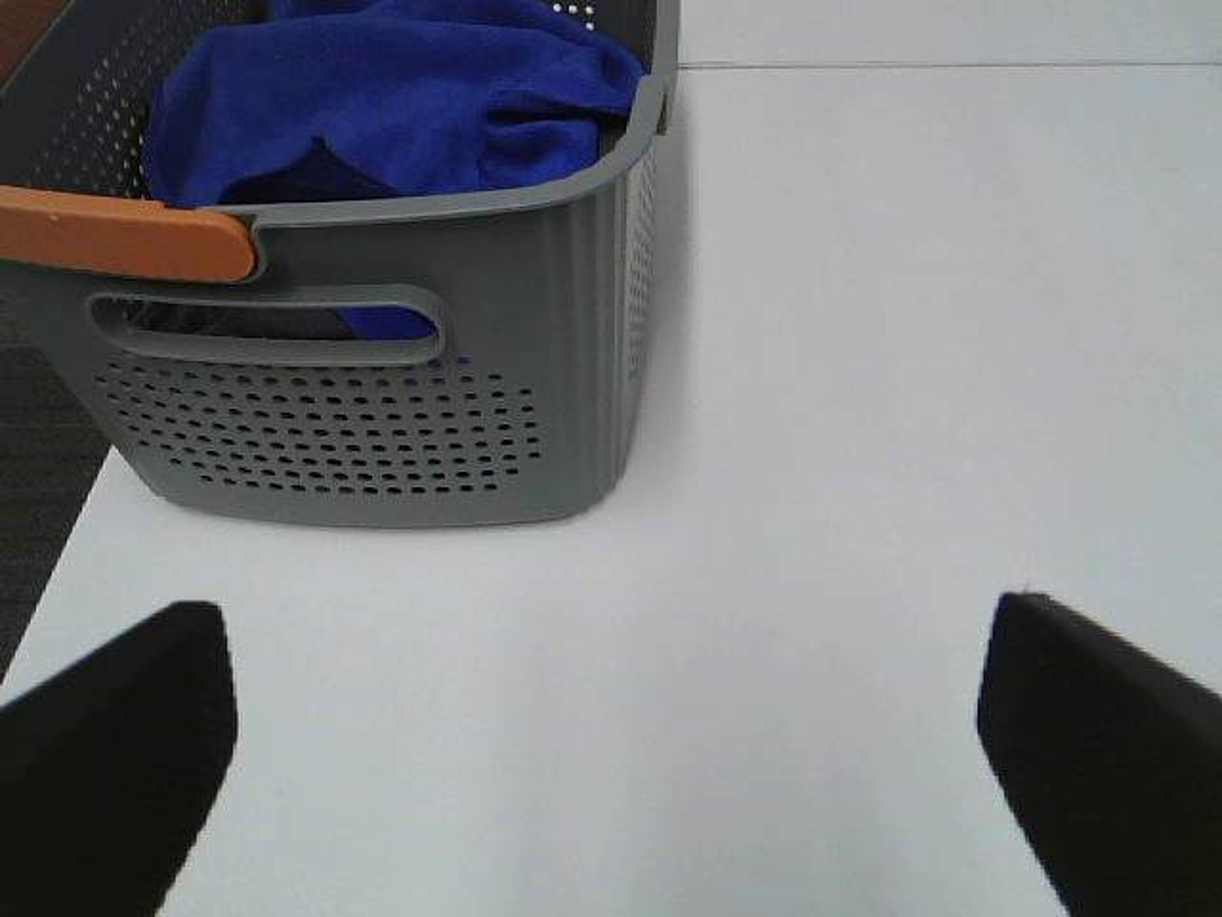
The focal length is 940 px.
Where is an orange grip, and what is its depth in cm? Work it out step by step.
Pixel: (115, 237)
Opposite edges: (122, 276), (130, 200)
Size in pixels = √((130 - 122)² + (276 - 200)²) = 76 px
Actual size ≈ 2.5 cm
Depth = focal length × actual size / size in pixels = 940 × 2.5 / 76 = 30.9 cm
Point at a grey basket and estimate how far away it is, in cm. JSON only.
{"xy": [384, 409], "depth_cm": 35.5}
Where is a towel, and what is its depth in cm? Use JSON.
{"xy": [403, 98], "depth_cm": 53.2}
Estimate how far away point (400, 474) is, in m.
0.390
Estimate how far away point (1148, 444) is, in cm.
45.4
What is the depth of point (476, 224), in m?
0.283
